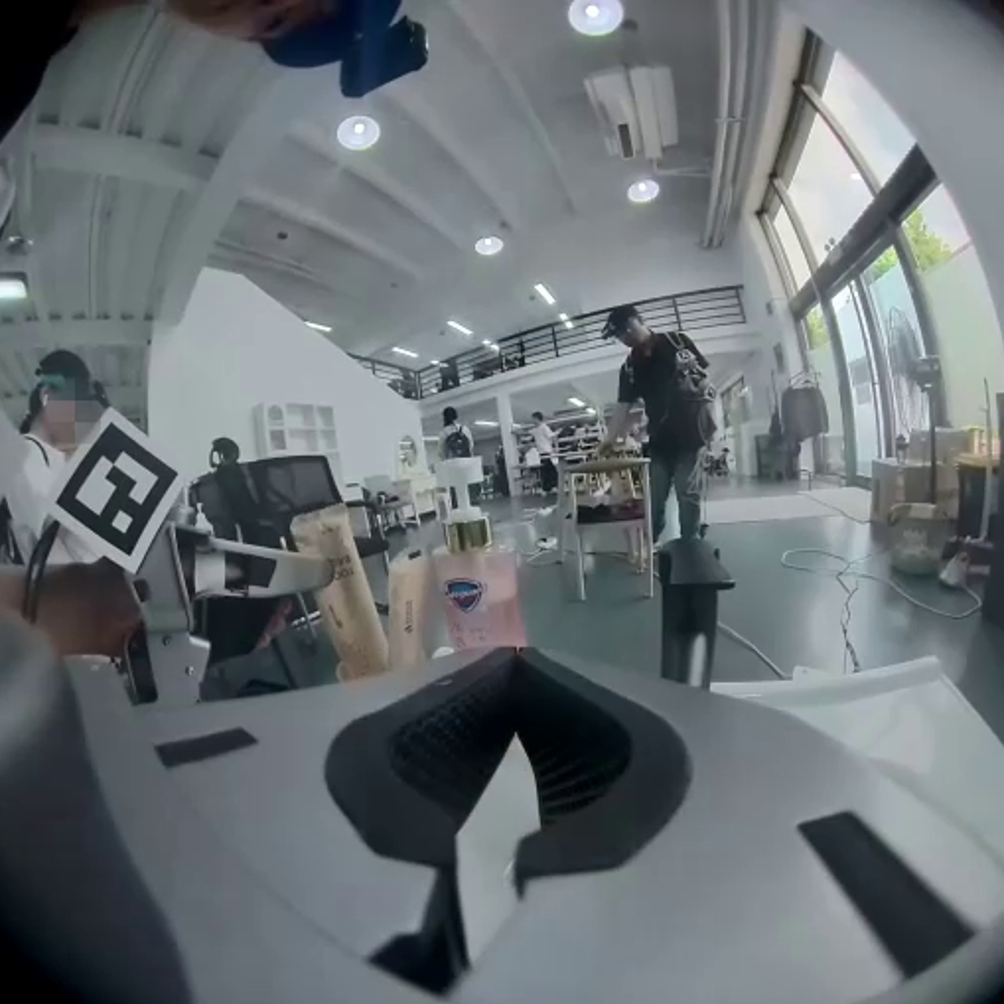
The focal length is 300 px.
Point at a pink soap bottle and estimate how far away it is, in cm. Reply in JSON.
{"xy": [474, 569], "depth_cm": 23.2}
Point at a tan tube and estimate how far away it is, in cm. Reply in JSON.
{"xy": [320, 535], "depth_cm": 21.0}
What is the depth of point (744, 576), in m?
1.366
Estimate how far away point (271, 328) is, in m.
2.736
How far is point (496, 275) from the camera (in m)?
5.829
